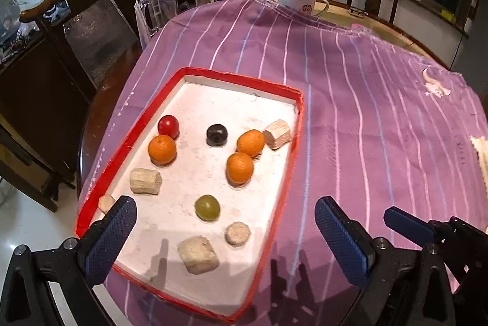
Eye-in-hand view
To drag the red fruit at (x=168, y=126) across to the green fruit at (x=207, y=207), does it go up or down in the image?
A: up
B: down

B

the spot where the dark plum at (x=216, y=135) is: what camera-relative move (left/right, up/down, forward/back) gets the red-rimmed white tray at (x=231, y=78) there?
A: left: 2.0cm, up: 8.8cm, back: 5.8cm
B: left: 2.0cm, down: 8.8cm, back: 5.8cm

B

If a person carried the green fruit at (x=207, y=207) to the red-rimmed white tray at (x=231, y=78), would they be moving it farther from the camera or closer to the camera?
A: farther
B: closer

A

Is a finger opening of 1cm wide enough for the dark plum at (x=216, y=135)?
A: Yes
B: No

B

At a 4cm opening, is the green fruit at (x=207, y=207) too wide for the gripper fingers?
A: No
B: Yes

A

